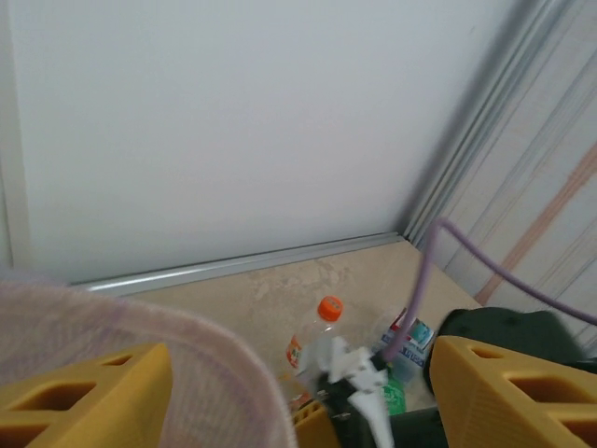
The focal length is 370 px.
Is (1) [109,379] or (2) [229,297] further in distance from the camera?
(2) [229,297]

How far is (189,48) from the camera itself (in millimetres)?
510

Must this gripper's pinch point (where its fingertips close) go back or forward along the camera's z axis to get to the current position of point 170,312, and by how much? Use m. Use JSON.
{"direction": "forward", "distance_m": 0.120}

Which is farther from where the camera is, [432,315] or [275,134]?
[432,315]

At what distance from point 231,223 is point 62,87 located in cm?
38.2

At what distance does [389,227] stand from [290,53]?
2.186ft

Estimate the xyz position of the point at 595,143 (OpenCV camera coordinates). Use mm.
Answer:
(613, -160, 733)

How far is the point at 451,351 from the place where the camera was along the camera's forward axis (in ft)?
0.27

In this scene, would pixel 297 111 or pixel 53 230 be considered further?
pixel 297 111

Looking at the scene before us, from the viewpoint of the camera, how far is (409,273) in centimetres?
89.4

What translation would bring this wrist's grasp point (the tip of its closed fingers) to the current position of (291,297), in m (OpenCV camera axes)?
(-0.007, 0.110, 0.602)

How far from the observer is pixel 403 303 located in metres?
0.79

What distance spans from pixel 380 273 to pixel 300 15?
562 mm

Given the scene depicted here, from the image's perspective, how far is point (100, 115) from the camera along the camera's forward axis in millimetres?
502

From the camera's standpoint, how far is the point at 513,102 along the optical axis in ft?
2.76

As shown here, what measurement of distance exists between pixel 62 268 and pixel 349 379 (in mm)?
582

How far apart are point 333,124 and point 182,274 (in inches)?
16.41

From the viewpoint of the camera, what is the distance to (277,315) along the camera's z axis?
0.65 meters

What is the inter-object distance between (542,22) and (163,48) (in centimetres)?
78.3

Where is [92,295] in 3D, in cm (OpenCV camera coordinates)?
(-11.6, 4.2, 20.7)

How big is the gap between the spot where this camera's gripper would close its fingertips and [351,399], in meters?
0.15

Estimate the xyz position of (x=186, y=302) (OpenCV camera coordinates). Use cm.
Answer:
(-18.1, 13.6, 60.6)

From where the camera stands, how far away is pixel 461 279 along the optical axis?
0.98 m

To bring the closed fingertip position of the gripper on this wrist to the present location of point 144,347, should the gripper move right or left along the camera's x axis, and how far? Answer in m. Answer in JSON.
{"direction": "left", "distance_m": 0.037}

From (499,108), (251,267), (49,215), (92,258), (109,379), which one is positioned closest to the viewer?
(109,379)

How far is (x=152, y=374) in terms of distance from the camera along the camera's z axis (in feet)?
0.27

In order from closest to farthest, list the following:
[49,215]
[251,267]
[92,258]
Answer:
[49,215]
[92,258]
[251,267]
